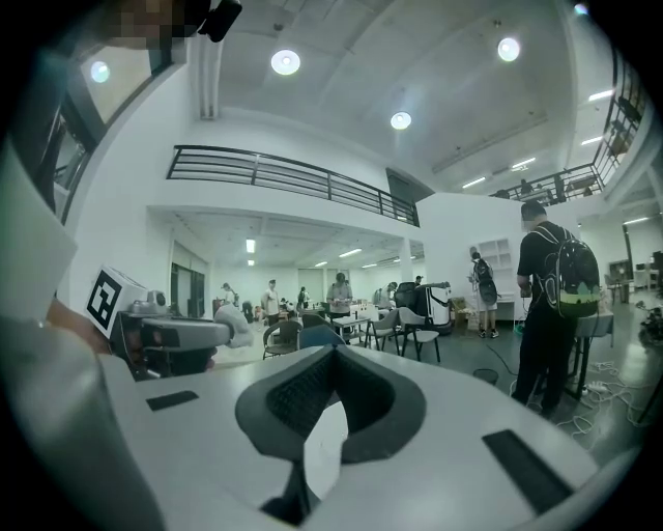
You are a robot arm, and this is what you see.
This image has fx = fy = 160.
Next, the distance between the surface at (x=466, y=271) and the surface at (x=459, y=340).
6.3 feet

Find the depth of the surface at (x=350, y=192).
11.9 feet

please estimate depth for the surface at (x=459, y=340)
8.0 feet

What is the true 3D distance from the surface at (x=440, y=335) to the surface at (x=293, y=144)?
18.4 feet

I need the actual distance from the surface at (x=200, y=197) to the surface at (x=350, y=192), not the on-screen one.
10.3 feet

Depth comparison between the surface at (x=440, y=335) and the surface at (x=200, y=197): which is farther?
The surface at (x=440, y=335)

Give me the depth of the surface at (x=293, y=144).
10.5 feet

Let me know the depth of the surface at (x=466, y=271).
11.1 feet

